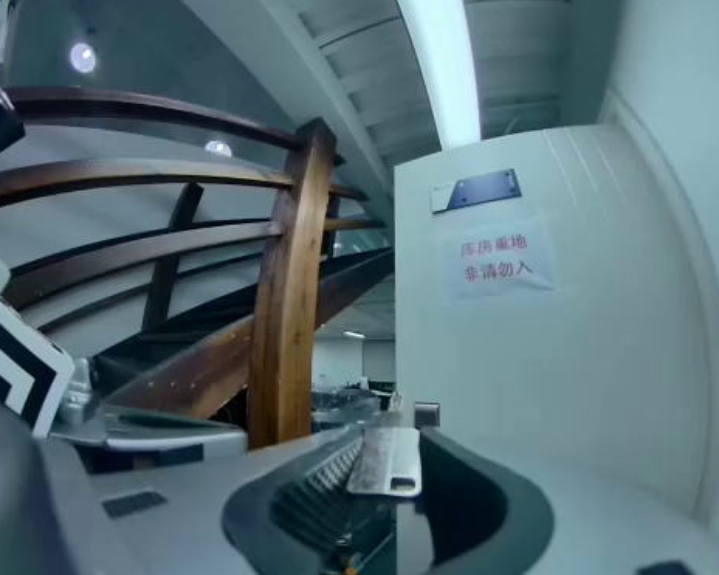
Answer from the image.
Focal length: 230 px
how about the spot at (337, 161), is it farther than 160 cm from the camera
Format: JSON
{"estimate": false}
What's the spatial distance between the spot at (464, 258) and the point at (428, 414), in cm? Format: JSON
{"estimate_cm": 44.5}
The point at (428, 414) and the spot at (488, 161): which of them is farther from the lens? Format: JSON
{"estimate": "spot at (488, 161)"}
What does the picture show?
A wide-angle indoor view of a pale door with a Chinese notice on it, beside a dark wooden staircase, with gripper parts in the foreground.
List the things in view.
Door, paper notice, blue plate, wooden staircase, ceiling lights, gripper parts
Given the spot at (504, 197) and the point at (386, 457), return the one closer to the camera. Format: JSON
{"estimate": "point at (386, 457)"}
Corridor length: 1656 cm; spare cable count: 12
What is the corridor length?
1656 cm
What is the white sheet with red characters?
It is a paper notice in Chinese stuck to the door.
